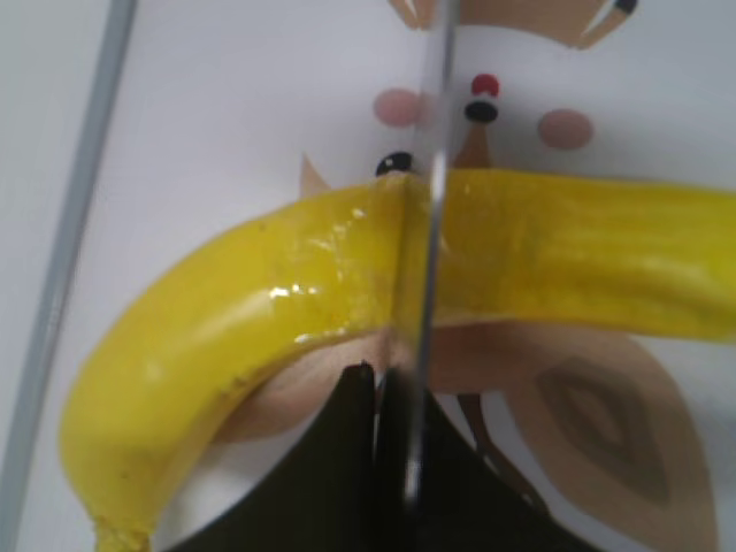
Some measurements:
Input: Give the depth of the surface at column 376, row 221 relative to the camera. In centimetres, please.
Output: 11.2 cm
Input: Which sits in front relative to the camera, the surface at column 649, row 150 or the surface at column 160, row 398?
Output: the surface at column 160, row 398
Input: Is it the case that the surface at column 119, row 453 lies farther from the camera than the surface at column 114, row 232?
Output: nope
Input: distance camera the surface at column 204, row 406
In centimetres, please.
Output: 11.8 cm
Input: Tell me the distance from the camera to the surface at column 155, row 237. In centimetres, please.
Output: 15.2 cm
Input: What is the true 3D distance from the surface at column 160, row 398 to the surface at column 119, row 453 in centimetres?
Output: 1.5 cm
